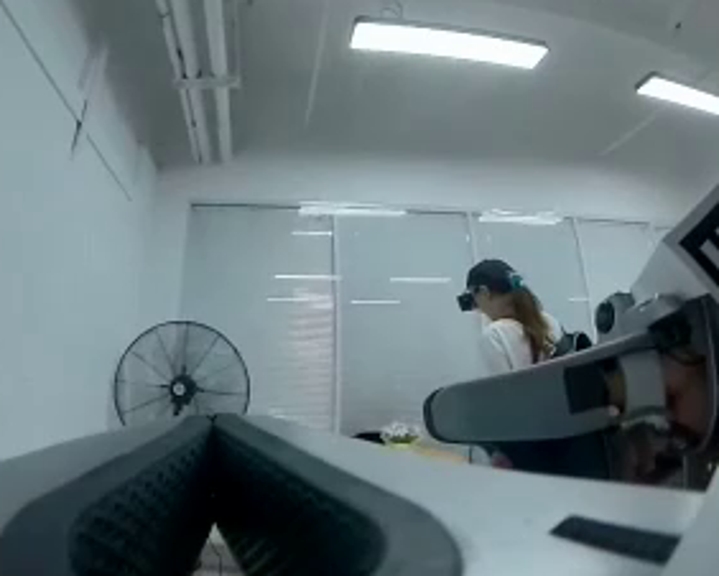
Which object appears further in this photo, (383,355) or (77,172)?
(383,355)

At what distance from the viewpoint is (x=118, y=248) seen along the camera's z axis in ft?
5.51

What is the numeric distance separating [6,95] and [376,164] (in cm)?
257.9

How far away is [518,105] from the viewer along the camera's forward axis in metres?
2.98

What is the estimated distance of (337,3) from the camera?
201.7cm

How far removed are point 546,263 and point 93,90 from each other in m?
3.39

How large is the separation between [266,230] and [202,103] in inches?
39.85

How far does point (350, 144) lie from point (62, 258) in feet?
7.57

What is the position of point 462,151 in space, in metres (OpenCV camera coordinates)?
(0.898, -1.093, 3.232)

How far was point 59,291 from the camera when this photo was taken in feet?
3.75

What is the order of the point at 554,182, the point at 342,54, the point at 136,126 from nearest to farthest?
the point at 136,126 → the point at 342,54 → the point at 554,182

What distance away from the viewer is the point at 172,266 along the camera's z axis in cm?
229.2

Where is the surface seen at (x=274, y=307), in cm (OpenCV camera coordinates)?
(-55.6, 13.6, 256.5)

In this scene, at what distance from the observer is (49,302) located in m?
1.08

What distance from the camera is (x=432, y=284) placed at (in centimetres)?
294.9

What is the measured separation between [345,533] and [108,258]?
1.92 meters

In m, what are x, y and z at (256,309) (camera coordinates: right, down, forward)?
(-0.668, 0.155, 2.522)

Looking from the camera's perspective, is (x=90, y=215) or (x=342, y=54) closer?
(x=90, y=215)

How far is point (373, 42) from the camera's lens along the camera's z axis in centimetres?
183.9

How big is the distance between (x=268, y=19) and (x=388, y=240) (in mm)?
1733

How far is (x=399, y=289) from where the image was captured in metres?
2.86

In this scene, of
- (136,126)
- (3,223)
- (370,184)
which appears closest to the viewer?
(3,223)

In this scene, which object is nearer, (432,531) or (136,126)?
(432,531)
